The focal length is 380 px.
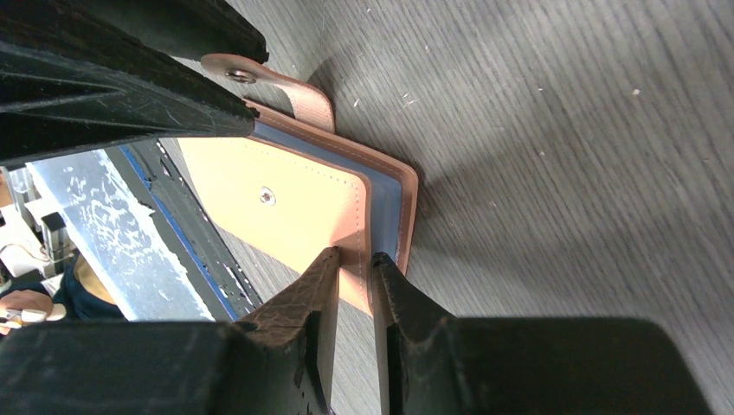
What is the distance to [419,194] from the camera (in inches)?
5.50

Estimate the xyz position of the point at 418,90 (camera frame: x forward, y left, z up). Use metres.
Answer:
(0.121, -0.018, 0.039)

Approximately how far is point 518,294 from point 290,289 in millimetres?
82

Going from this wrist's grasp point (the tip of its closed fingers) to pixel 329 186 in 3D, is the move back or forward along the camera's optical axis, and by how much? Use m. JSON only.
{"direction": "back", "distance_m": 0.019}

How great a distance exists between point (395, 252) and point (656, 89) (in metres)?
0.094

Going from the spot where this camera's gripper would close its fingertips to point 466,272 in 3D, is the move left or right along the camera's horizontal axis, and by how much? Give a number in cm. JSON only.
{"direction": "right", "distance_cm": 4.3}

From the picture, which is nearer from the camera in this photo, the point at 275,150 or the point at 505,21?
the point at 505,21

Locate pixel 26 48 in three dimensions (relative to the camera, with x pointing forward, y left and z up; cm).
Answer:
(7.1, 6.4, 3.1)

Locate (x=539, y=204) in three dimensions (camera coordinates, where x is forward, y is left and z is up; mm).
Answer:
(113, -54, 2)

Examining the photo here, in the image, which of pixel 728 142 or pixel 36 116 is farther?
pixel 36 116

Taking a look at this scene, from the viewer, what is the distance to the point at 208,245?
291mm

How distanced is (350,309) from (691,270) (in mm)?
149

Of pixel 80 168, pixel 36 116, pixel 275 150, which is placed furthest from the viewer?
pixel 80 168

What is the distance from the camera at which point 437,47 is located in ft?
0.363

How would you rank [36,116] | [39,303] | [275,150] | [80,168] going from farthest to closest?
[39,303] > [80,168] > [275,150] > [36,116]

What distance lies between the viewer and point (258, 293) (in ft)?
0.896

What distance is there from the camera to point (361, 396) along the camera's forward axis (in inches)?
9.70

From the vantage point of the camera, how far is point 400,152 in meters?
0.137

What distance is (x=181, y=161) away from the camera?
25.3cm

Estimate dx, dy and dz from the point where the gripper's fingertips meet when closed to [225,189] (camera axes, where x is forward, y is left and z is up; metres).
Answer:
(0.026, 0.061, 0.029)

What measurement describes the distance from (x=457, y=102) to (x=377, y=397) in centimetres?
19.2

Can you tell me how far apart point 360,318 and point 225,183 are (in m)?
0.100

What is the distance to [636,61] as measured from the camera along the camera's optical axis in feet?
0.275

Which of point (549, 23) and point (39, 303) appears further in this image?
point (39, 303)

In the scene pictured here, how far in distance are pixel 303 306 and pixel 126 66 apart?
0.223 feet

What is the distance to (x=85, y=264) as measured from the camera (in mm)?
839

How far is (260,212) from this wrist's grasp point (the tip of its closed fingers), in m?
0.049
